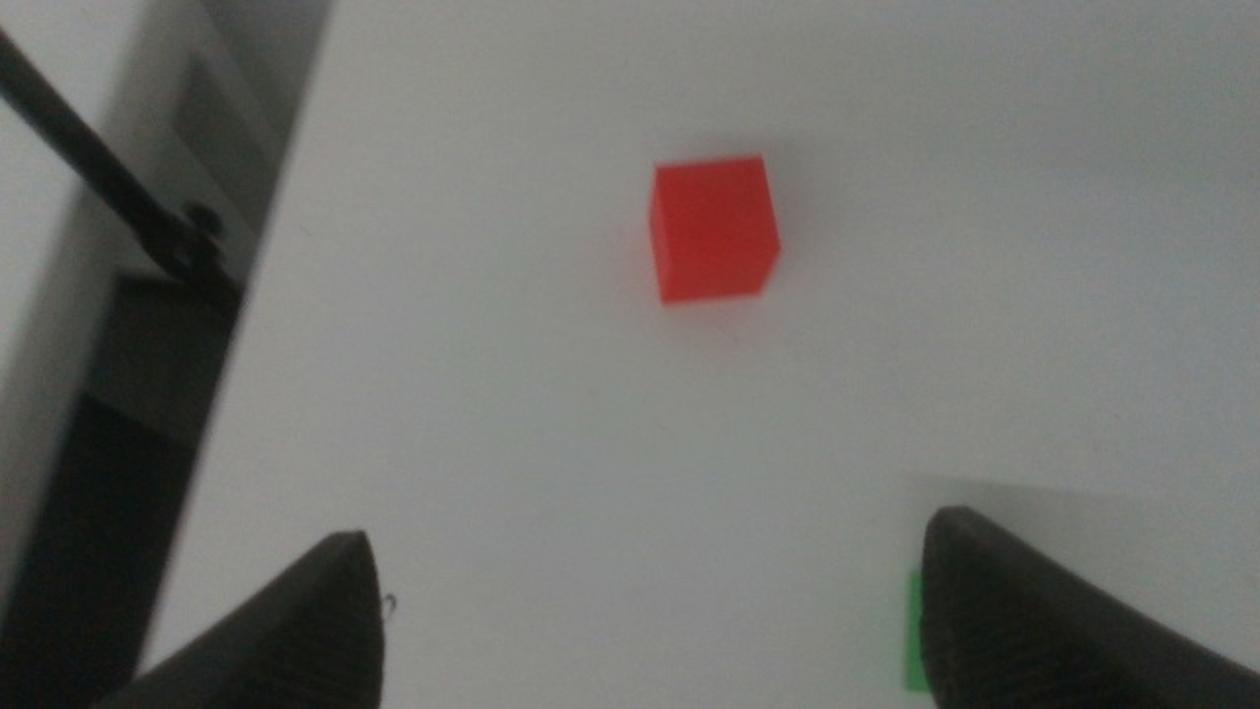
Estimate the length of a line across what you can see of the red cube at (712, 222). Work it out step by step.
True size ≈ 6.7 cm
Edge pixels: (705, 161), (722, 299)
Apparent size = √((722 - 705)² + (299 - 161)²) = 139 px
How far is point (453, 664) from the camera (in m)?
0.37
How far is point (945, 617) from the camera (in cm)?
11.0
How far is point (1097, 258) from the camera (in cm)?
44.6
